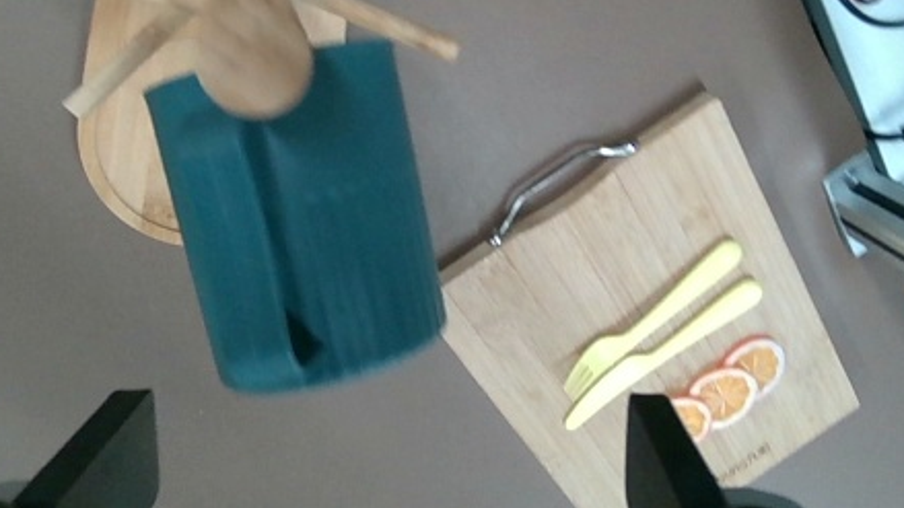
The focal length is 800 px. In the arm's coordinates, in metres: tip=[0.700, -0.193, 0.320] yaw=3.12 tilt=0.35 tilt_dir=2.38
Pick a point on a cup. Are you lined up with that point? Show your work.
Cup: pixel (309, 223)
Going straight down, the gripper lands at: (344, 293)
Error right in the image ~ -0.007 m
Error up in the image ~ 0.022 m
Image right, in the arm's axes = (cos(yaw), sin(yaw)) = (cos(3.12), sin(3.12)) = (-1.000, 0.022)
Image up, in the arm's axes = (-sin(yaw), cos(yaw)) = (-0.022, -1.000)
Move = error right * image right + error up * image up = -0.007 * (-1.000, 0.022) + 0.022 * (-0.022, -1.000) = (0.007, -0.022) m
New position = tip + move = (0.700, -0.193) + (0.007, -0.022) = (0.707, -0.215) m
Distance to move = sqrt(0.007**2 + (-0.022)**2) = 0.023 m
Lined up (within 0.02 m)? 0.023 >= 0.02, so no
